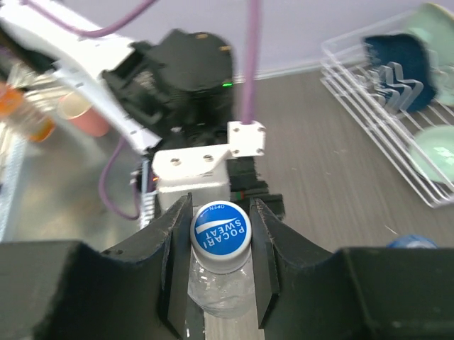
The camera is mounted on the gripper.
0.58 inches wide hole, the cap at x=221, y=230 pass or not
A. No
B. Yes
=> A
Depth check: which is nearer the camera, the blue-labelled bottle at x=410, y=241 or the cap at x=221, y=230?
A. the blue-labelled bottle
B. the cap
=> B
